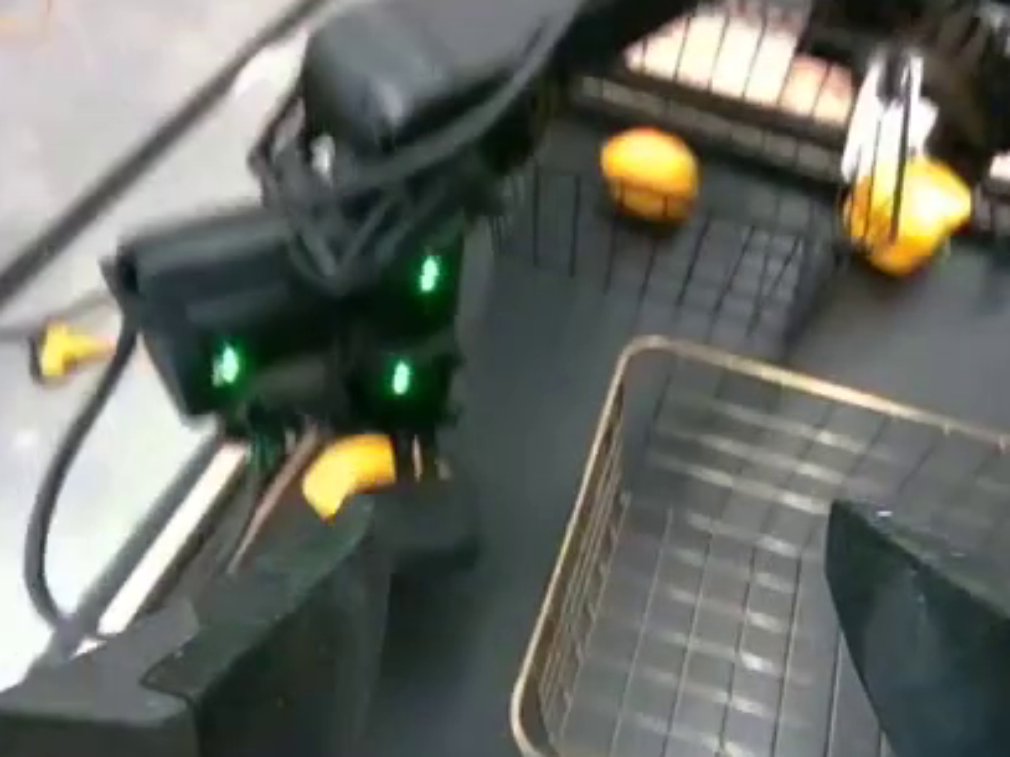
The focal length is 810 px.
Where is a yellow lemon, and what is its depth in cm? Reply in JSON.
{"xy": [646, 160], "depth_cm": 61.1}
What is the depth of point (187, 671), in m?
0.061
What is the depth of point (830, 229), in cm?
65.5
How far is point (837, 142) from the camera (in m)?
0.700
